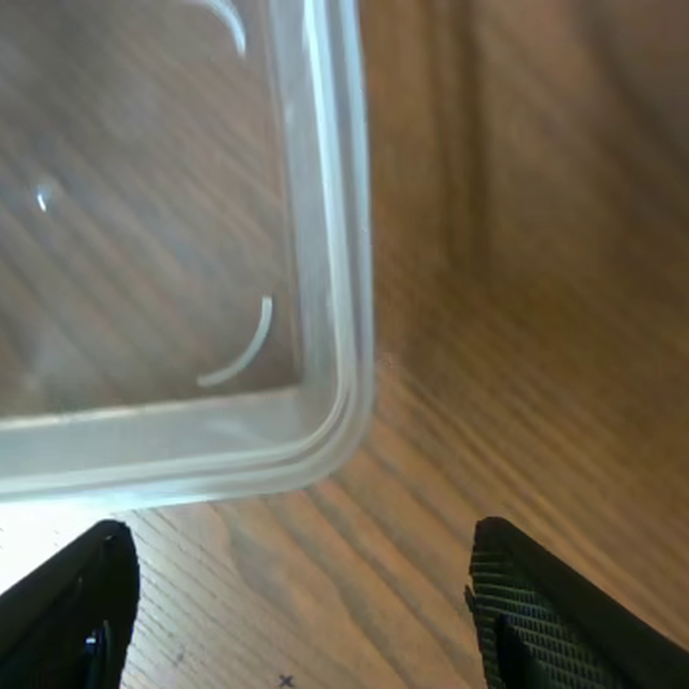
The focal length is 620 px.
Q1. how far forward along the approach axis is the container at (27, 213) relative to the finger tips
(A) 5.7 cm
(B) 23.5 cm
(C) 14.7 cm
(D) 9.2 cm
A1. C

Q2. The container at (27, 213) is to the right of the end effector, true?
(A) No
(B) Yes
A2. A

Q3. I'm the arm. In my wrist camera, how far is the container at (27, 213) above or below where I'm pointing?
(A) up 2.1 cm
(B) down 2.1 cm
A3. A

